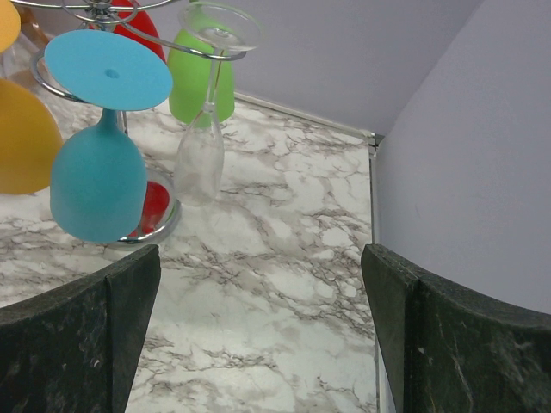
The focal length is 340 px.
<question>Which sits in front relative to the camera, the surface at column 483, row 222 or the surface at column 203, row 64?</question>
<answer>the surface at column 203, row 64</answer>
<question>I'd like the distance from the camera to the surface at column 484, row 370. In centimetres, please.</question>
<answer>6.5 cm</answer>
<question>Give me the direct distance from the surface at column 510, row 231 to the surface at column 203, row 64. In centimetres, please.</question>
<answer>39.6 cm</answer>
<question>what depth is the surface at column 328, row 174 at
In centimetres, please.</question>
<answer>68.2 cm</answer>
<question>Need depth of the surface at column 83, row 143 from the camera. In centimetres, please.</question>
<answer>25.4 cm</answer>
<question>Could you tell me how far apart the surface at column 484, row 370 and the surface at column 483, row 222 really are? In centimetres, please.</question>
<answer>42.9 cm</answer>
